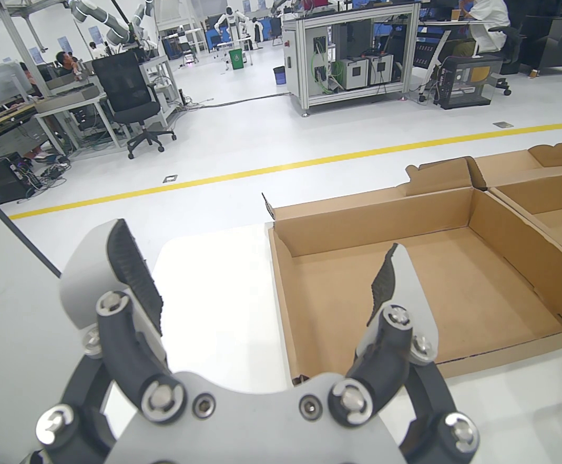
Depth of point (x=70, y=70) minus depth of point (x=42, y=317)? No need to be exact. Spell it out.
two hundred eighty-five centimetres
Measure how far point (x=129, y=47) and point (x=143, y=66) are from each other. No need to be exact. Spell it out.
sixty centimetres
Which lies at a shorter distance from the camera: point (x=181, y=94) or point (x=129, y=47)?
point (x=129, y=47)
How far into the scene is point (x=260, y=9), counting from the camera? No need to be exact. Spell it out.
five hundred thirty centimetres
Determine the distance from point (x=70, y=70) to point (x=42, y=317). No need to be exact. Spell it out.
four hundred sixty-nine centimetres
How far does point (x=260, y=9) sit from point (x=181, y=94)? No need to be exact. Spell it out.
three hundred thirty-three centimetres
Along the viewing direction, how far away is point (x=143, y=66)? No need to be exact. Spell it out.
two hundred seventy-two centimetres
